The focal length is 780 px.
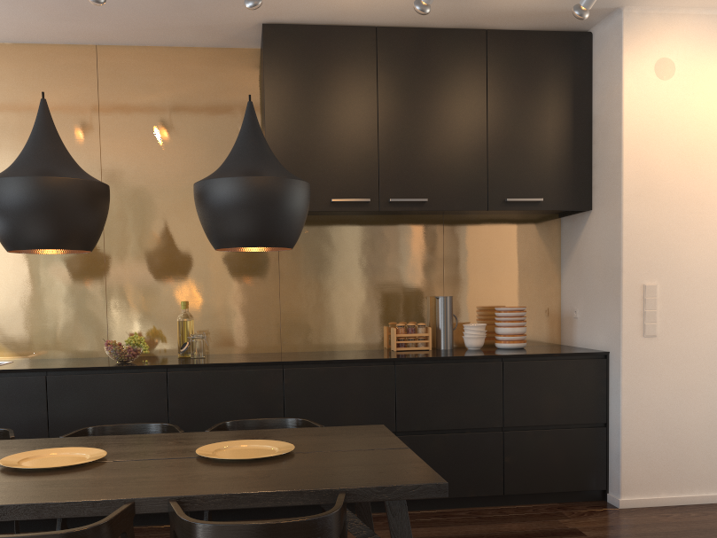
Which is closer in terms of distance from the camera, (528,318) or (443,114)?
(443,114)

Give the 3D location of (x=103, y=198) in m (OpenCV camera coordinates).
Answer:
(-0.86, -0.24, 2.68)

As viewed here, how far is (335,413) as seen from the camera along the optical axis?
432cm

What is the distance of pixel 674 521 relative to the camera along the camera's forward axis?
411 centimetres

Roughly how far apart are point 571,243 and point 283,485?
3347 millimetres

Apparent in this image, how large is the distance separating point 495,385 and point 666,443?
103 centimetres

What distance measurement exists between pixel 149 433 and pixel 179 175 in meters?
1.93

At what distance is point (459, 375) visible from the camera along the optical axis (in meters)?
4.43

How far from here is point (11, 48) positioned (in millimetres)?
4821

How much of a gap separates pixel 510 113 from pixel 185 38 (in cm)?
198

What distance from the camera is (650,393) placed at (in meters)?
4.44

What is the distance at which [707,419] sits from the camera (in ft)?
14.7

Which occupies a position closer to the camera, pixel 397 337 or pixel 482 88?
pixel 482 88

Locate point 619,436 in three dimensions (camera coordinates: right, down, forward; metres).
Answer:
(1.49, 0.95, 4.41)

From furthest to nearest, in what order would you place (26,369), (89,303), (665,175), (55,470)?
(89,303)
(665,175)
(26,369)
(55,470)

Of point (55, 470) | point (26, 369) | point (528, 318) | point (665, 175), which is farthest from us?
point (528, 318)

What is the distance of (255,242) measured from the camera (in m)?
2.66

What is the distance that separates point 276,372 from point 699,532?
7.73 feet

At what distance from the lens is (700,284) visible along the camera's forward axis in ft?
14.8

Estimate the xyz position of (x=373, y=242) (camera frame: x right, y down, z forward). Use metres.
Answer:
(0.10, -0.17, 5.10)

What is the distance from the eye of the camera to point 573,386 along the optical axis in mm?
4523

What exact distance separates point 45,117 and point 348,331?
8.91ft
